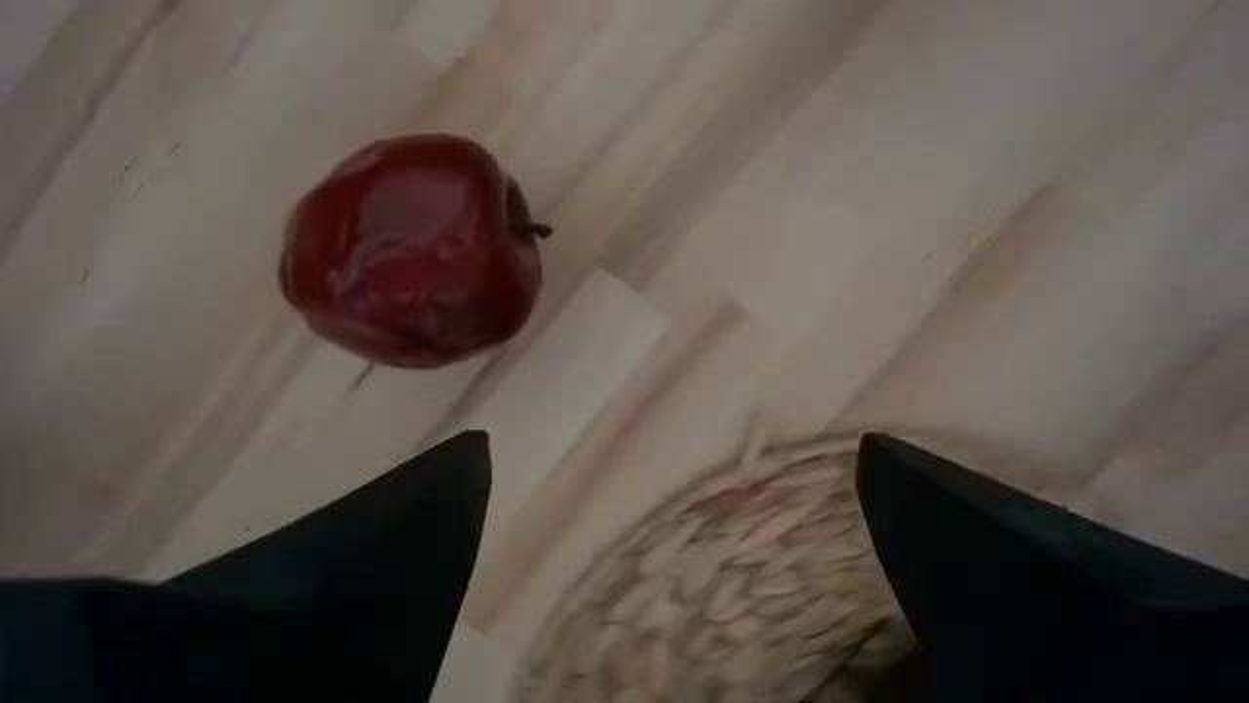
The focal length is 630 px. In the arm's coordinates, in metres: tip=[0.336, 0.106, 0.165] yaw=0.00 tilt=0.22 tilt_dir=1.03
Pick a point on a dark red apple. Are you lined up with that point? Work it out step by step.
Dark red apple: at (408, 248)
Going straight down, the gripper lands at: (607, 337)
Error right in the image: about -0.067 m
Error up in the image: about 0.039 m
Image right, in the arm's axes = (cos(yaw), sin(yaw)) = (cos(0.00), sin(0.00)) = (1.000, 0.000)
Image up, in the arm's axes = (-sin(yaw), cos(yaw)) = (0.000, 1.000)
Move = error right * image right + error up * image up = -0.067 * (1.000, 0.000) + 0.039 * (0.000, 1.000) = (-0.067, 0.039) m
Goal = tip + move = (0.336, 0.106) + (-0.067, 0.039) = (0.269, 0.145) m
Distance to move = sqrt((-0.067)^2 + 0.039^2) = 0.078 m
Lined up (within 0.02 m)? 0.078 >= 0.02, so no
